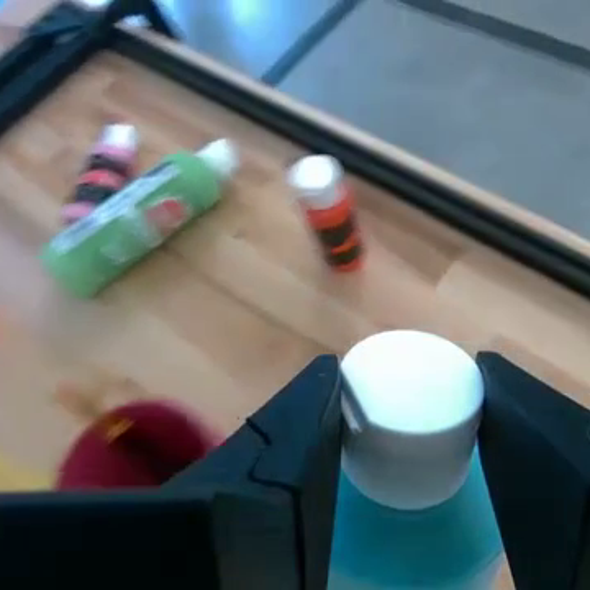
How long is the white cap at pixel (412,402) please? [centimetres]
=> 3.3 centimetres
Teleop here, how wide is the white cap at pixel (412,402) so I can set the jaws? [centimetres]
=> 2.3 centimetres
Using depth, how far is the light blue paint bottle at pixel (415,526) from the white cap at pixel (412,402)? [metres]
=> 0.028 metres
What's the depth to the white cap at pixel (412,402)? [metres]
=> 0.092 metres
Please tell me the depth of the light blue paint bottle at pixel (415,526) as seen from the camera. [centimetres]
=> 10.1 centimetres
